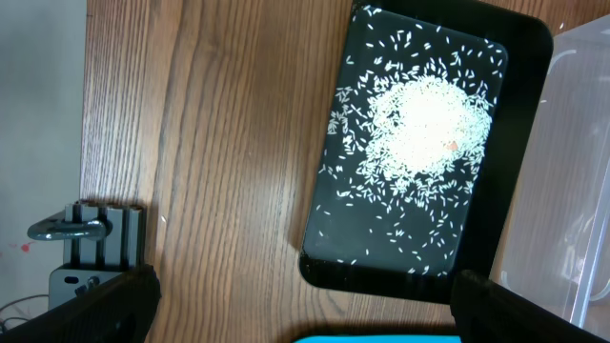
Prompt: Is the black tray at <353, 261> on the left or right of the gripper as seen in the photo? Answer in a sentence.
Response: For alignment with the black tray at <353, 261>, the direction of travel is right.

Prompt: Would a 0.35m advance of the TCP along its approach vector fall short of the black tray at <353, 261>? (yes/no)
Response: No

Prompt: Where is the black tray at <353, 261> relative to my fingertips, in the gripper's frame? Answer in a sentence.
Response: Measured from the fingertips in the tool frame, the black tray at <353, 261> lies 0.048m right, 0.149m down and 0.173m forward.

